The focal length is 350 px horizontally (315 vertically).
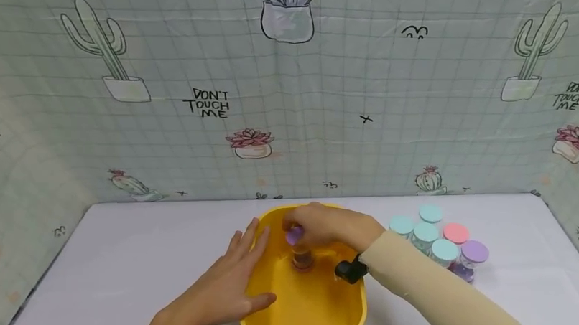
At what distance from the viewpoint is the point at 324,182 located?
0.740 meters

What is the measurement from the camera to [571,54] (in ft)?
1.594

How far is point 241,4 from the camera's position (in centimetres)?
46.9

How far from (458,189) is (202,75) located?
0.577 metres

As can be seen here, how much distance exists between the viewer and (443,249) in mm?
545

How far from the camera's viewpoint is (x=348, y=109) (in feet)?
1.906

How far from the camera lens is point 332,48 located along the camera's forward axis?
50.8 cm

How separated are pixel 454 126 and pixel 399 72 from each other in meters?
0.169

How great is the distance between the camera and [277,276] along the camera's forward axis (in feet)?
2.097

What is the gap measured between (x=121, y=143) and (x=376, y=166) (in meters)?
0.466

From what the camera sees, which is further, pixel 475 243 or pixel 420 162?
pixel 420 162

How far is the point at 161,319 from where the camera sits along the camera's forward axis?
43.1 cm

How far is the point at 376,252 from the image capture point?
1.356ft

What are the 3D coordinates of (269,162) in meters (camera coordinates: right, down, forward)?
(-0.038, 0.001, 0.705)

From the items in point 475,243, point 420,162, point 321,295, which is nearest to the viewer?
point 475,243

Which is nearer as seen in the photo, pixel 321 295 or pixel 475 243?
pixel 475 243

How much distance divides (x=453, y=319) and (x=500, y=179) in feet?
1.586

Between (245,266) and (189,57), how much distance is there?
333 millimetres

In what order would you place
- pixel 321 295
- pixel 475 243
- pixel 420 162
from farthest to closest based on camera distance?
pixel 420 162 > pixel 321 295 > pixel 475 243

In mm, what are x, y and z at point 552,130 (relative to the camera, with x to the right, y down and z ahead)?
(495, -68, 602)

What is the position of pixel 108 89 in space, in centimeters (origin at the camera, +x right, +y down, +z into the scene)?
(-26.5, -12.1, 57.1)

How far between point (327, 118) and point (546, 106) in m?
0.382
